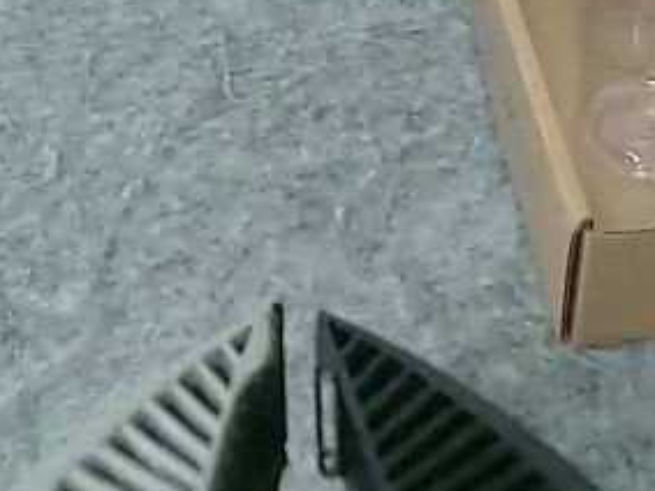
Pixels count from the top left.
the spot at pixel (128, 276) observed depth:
29.4 centimetres
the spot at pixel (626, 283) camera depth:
24.0 centimetres
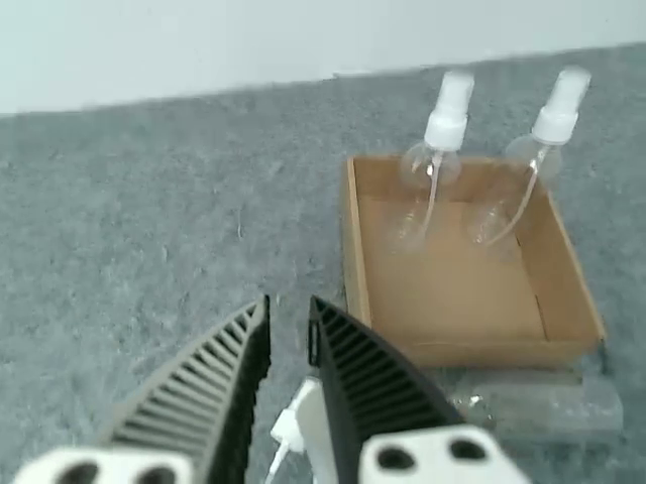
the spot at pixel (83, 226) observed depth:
39.4 centimetres
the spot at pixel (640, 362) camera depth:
32.8 centimetres
